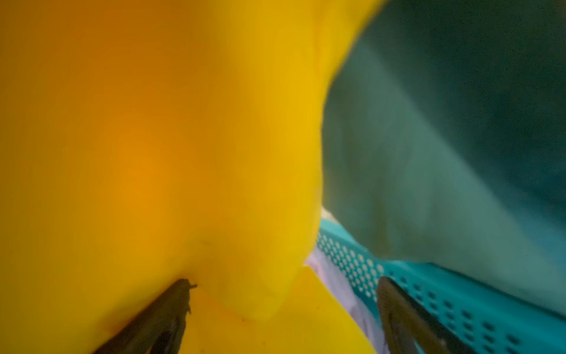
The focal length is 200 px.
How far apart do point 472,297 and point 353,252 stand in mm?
100

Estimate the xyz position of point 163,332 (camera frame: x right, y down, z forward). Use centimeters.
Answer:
(-4.7, 5.7, 7.8)

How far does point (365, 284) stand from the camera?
221 mm

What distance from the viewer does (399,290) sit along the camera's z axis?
8.3cm

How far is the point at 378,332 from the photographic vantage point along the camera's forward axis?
189 mm

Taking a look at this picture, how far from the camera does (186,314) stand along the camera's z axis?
0.305 ft

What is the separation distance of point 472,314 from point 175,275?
0.626 ft

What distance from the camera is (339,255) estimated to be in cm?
24.4

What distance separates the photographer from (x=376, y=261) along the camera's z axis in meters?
0.193

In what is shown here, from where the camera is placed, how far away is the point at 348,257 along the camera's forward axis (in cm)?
23.1

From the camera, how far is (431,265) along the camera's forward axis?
5.98 inches

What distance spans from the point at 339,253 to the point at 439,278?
11.0 centimetres

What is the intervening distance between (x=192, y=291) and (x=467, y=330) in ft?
0.641

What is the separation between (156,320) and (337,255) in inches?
8.56

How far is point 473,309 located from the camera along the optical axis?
132 mm

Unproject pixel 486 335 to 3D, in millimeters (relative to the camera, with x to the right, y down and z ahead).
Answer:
(140, 101, 135)

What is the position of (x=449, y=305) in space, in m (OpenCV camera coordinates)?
(0.125, 0.090, 0.148)
